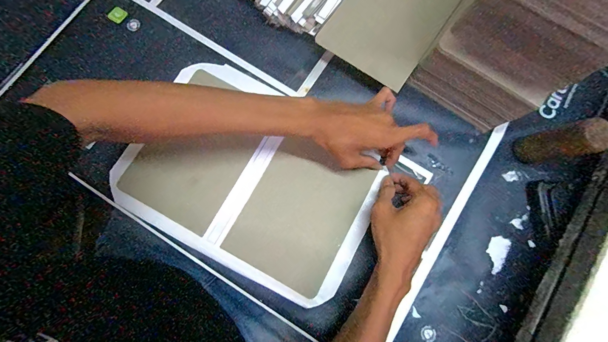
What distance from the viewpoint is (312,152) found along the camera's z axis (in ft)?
1.43

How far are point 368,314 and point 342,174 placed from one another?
18.6cm

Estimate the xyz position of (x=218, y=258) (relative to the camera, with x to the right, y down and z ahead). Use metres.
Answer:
(-0.116, 0.119, 0.403)

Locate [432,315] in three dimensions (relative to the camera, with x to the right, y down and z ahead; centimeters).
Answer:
(17.1, 19.4, 39.9)

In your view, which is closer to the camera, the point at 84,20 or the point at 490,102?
the point at 490,102

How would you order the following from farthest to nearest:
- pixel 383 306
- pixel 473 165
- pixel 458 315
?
1. pixel 473 165
2. pixel 458 315
3. pixel 383 306

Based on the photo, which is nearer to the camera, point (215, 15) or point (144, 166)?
point (144, 166)

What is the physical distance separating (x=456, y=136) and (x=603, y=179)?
175 millimetres

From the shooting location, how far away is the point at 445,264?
0.42 meters

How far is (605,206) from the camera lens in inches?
13.56

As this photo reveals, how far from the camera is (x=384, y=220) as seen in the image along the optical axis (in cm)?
35.7

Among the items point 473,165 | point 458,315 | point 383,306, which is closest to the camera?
point 383,306

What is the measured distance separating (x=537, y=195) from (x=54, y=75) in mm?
743

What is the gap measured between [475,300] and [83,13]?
72.1 cm

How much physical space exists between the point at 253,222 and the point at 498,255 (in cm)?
34.5

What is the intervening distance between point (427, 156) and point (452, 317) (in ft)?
0.73

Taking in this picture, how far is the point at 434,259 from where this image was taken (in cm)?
41.2

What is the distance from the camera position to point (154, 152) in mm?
432

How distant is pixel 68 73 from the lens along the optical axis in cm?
46.9

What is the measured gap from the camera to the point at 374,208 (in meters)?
0.37

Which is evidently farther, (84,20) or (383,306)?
(84,20)

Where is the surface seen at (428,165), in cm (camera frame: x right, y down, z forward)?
(18.6, -0.9, 44.4)

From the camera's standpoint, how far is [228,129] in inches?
12.54
